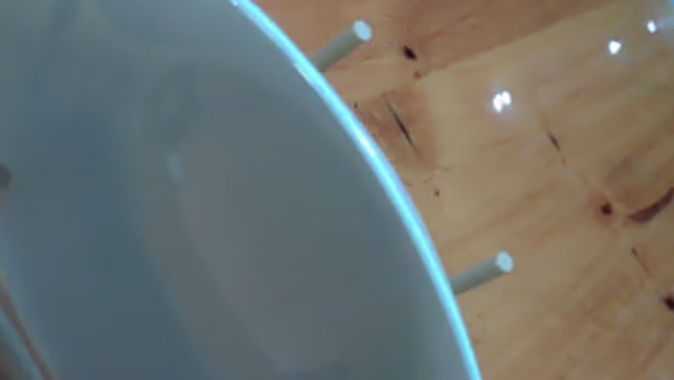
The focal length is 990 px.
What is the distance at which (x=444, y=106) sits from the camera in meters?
0.59

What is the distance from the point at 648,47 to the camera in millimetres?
751

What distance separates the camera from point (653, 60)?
0.75 metres

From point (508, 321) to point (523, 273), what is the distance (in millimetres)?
36

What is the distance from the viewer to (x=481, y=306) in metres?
0.54

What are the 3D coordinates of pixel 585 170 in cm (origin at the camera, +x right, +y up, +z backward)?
(15.9, 1.2, -64.6)

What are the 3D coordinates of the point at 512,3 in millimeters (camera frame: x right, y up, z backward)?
(116, 123, -671)

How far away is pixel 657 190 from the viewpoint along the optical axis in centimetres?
68.4

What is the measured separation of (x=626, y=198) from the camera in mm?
660

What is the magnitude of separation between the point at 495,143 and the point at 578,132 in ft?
0.27

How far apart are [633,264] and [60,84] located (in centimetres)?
48.8

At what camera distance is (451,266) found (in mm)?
543

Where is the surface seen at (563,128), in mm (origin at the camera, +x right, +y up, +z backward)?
(146, 39, -650)

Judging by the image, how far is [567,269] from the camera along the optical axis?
598 mm

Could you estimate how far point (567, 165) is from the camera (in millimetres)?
636

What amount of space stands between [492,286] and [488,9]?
195mm

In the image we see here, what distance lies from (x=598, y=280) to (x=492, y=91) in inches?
5.22
